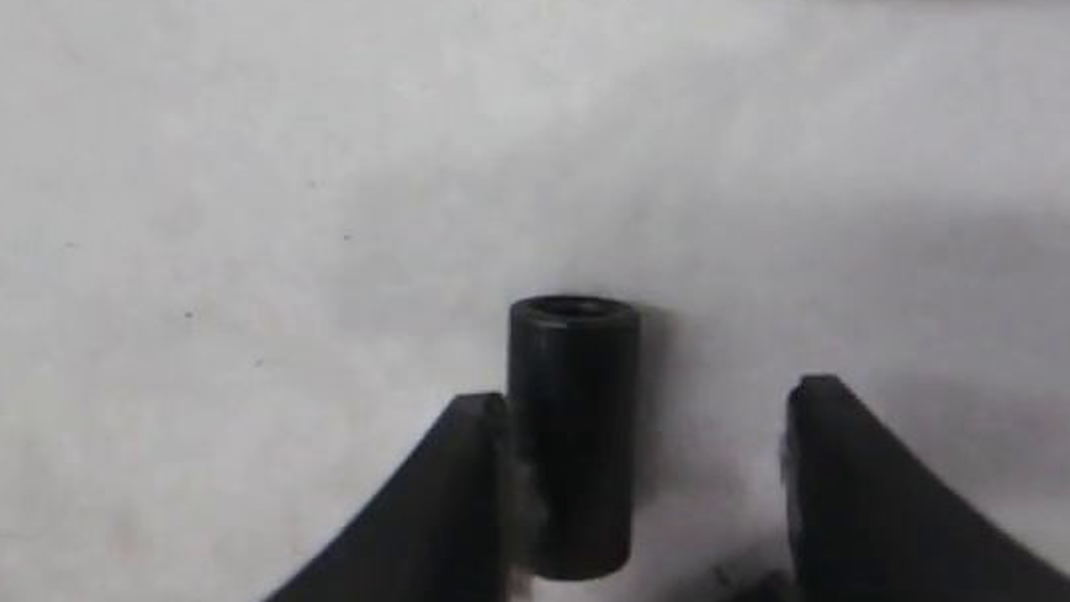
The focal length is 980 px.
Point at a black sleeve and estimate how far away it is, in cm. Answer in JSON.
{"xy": [575, 457], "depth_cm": 12.2}
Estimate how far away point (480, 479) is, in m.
0.098
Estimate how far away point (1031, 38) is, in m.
0.130
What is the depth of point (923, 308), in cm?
13.3
